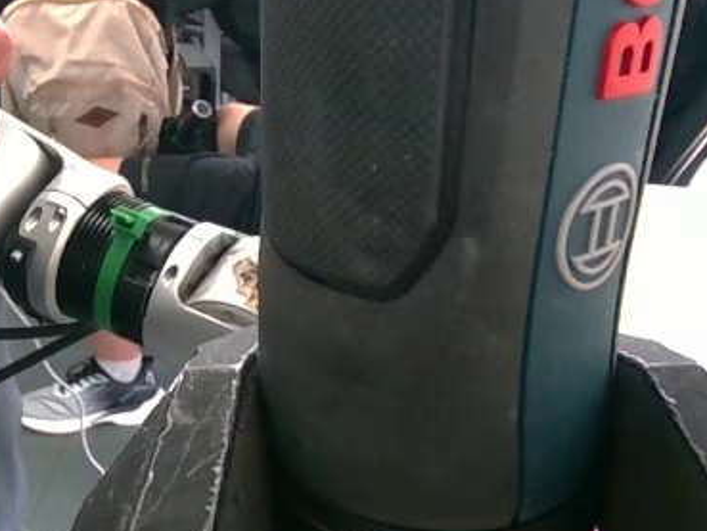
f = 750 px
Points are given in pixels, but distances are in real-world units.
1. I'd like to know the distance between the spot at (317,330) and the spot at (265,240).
0.4 inches
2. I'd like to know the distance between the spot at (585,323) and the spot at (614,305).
0.2 inches
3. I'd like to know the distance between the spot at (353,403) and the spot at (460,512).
0.6 inches
